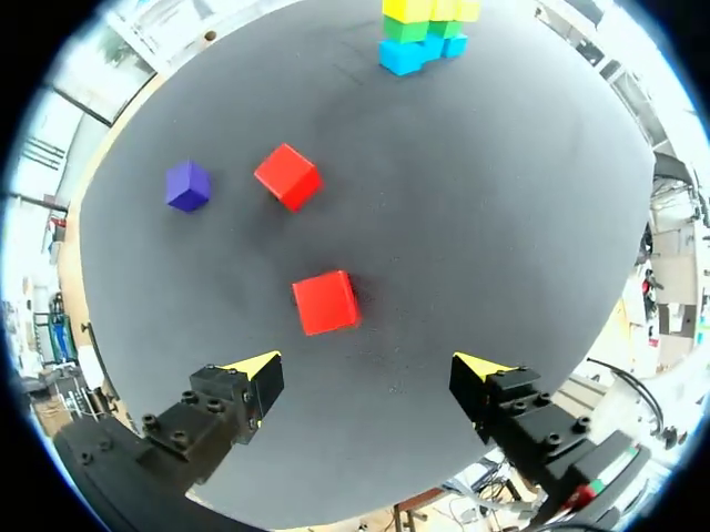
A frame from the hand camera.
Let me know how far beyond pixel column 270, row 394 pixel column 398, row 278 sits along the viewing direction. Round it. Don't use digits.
Seven centimetres
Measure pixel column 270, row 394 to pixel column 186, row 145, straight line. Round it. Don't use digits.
Twenty-five centimetres
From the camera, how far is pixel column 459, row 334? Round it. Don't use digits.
Fifteen centimetres
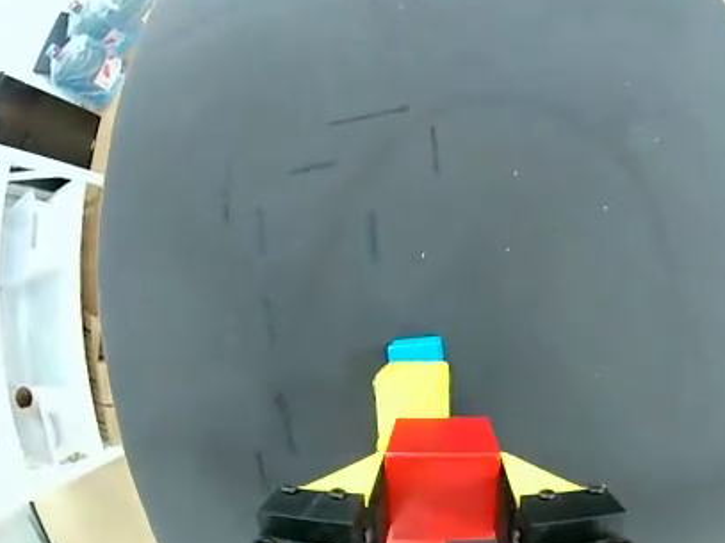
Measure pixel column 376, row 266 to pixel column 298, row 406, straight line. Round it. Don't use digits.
Twelve centimetres
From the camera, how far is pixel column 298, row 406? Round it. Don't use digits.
Twenty-six centimetres
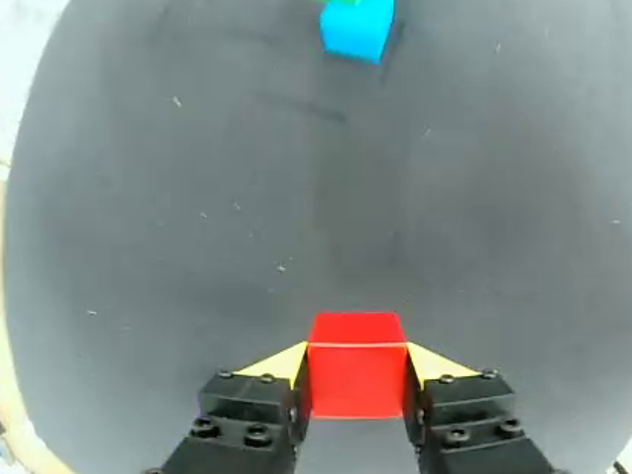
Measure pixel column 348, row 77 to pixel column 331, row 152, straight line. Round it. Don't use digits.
Four centimetres
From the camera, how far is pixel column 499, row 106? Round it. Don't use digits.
Fifteen centimetres
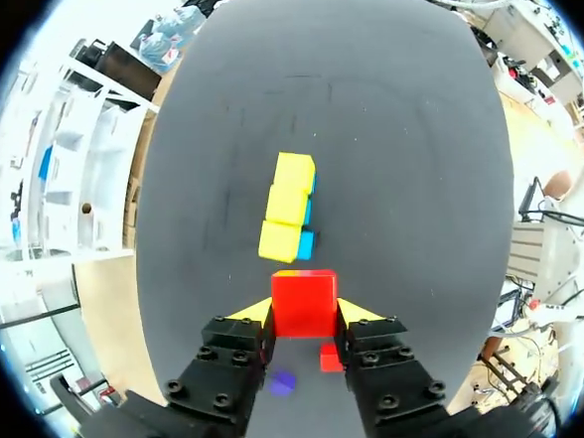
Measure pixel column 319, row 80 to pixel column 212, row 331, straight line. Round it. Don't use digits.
Thirty-three centimetres
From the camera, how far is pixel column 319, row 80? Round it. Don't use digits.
Twenty-seven centimetres
